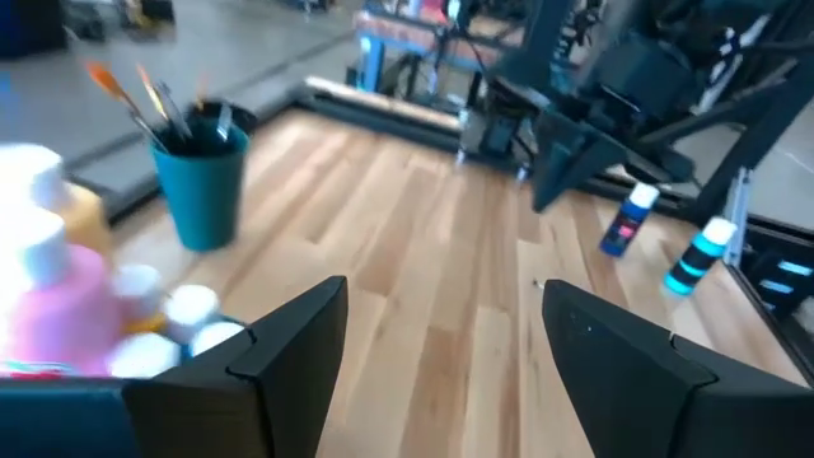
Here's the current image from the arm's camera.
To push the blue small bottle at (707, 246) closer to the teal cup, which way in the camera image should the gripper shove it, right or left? left
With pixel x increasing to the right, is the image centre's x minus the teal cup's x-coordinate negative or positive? positive
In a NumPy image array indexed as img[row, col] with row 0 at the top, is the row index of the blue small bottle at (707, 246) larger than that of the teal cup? yes
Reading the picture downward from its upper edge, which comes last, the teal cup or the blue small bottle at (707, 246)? the blue small bottle
